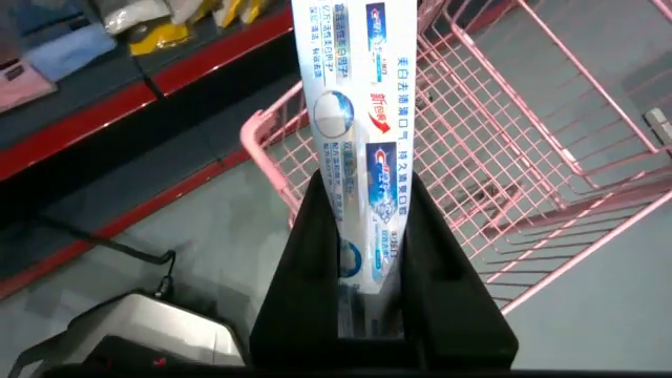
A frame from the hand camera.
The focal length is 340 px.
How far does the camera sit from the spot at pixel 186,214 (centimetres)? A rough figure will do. 105 centimetres
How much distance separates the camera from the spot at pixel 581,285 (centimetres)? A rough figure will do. 109 centimetres
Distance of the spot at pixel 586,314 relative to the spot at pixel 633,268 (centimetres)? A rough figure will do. 23 centimetres
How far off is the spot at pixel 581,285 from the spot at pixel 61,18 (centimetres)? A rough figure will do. 148 centimetres
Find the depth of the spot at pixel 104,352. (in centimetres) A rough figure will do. 77 centimetres
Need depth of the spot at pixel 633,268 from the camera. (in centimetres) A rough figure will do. 111 centimetres
